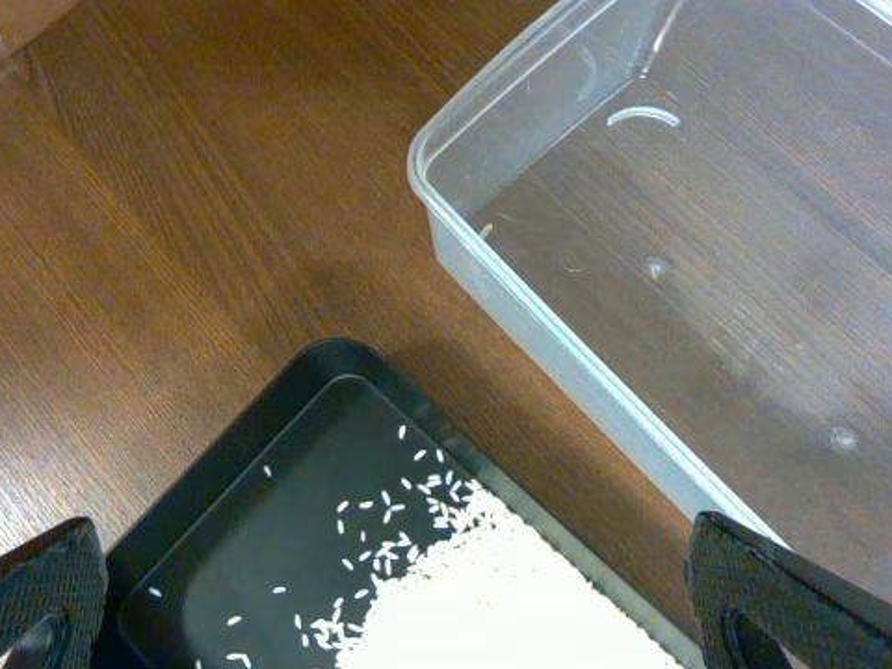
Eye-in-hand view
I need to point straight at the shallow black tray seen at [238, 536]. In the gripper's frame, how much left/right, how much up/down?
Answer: left: 7.7 centimetres; down: 14.2 centimetres
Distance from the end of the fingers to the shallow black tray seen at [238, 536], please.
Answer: 21.7 centimetres
